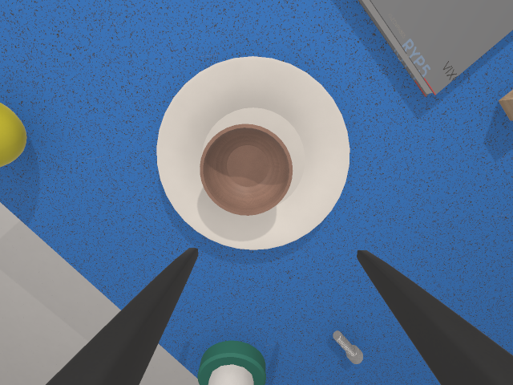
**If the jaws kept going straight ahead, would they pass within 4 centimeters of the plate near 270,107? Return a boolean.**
False

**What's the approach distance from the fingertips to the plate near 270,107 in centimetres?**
9.7 centimeters ahead.

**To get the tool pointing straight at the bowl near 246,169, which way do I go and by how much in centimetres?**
2.5 centimeters left and 3.9 centimeters up.

